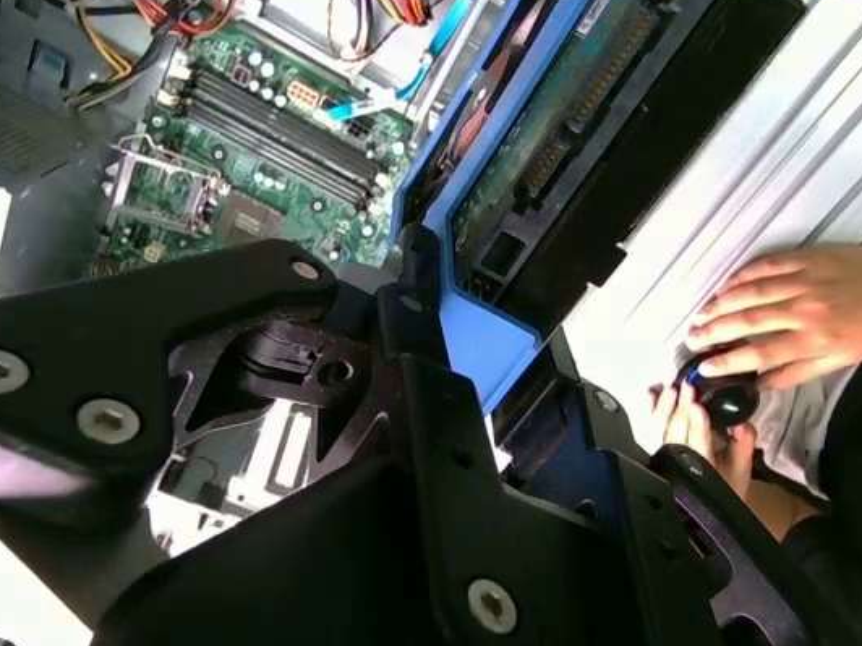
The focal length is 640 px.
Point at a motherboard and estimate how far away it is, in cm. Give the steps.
Location: (237, 157)
Edges: (118, 150), (411, 140)
Size in pixels = sqrt((411 - 118)^2 + (150 - 140)^2) = 293 px
Real size ≈ 19.0 cm
Distance from the camera = focal length * real size / size in pixels = 640 * 19.0 / 293 = 41.5 cm
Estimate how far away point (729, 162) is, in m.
0.450
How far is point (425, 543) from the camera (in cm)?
6.9
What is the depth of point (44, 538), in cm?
6.4
